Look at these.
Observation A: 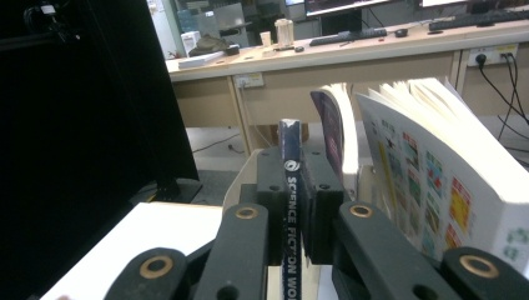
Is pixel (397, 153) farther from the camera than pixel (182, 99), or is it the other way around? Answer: pixel (182, 99)
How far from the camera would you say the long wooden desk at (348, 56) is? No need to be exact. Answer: 1.4 m
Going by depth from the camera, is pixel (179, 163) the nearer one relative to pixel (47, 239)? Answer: no
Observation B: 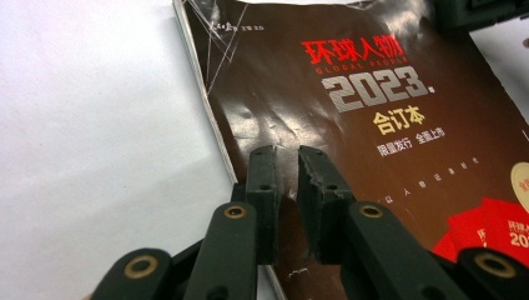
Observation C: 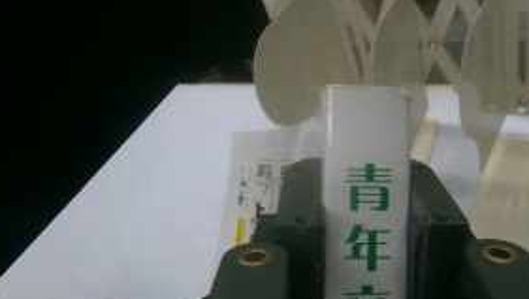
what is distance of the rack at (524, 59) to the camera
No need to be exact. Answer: 0.3 m
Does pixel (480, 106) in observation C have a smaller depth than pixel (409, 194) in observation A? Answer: no
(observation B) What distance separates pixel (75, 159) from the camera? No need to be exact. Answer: 0.1 m
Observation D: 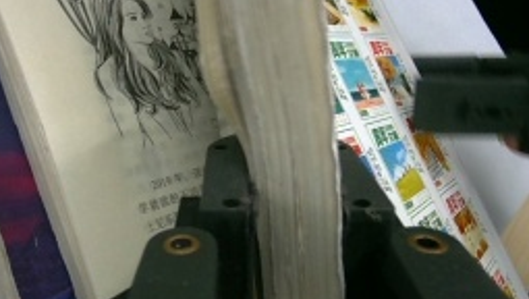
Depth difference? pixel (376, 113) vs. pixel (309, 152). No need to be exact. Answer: 0.1 m
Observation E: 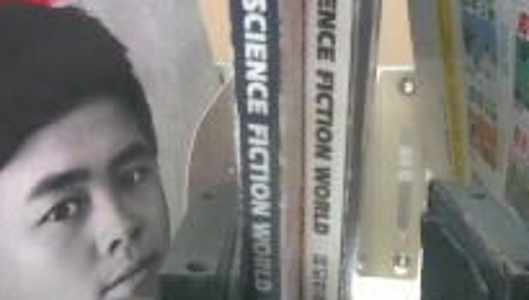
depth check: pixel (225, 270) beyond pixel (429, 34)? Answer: no
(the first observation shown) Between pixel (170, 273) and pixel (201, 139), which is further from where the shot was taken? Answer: pixel (201, 139)
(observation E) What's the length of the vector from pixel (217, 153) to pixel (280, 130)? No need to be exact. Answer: 0.2 m
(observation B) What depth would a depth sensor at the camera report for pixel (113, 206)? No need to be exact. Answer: 0.1 m
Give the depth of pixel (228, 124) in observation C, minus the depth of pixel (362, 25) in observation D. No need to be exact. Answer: 0.3 m
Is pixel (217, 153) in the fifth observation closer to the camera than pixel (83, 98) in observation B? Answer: no
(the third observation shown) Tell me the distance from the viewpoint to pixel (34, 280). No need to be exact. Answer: 0.5 m
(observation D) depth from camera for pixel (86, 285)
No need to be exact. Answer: 0.1 m
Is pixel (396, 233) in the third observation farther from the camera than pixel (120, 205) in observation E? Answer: no
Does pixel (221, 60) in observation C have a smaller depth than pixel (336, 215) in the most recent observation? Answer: no
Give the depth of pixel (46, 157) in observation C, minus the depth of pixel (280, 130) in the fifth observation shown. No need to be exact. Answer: 1.3 m
